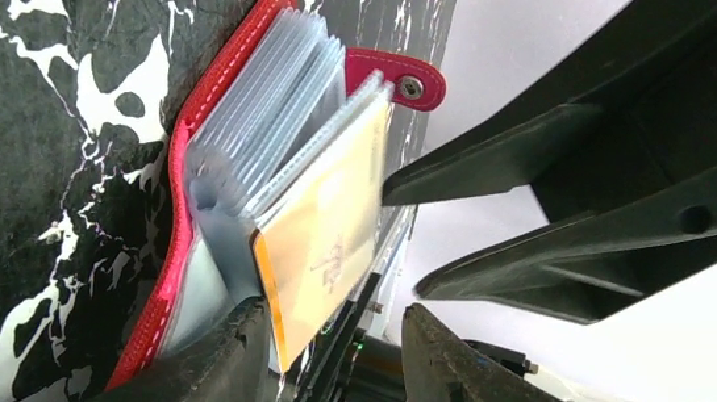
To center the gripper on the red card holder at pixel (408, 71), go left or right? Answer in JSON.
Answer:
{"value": "right"}
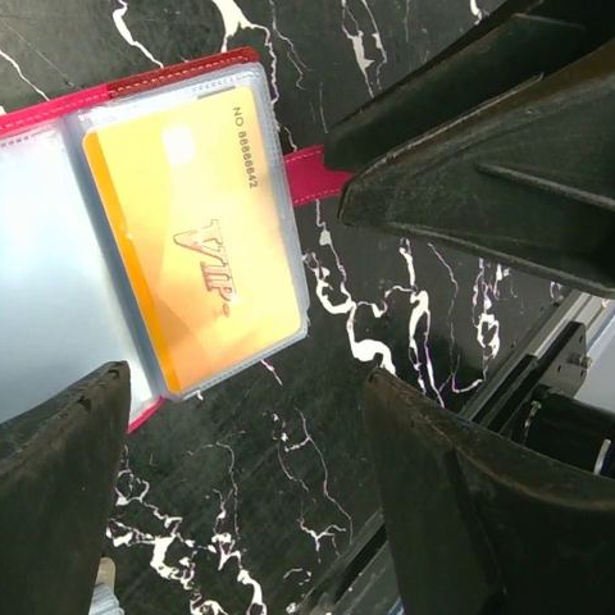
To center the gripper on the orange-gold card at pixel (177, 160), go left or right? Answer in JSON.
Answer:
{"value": "left"}
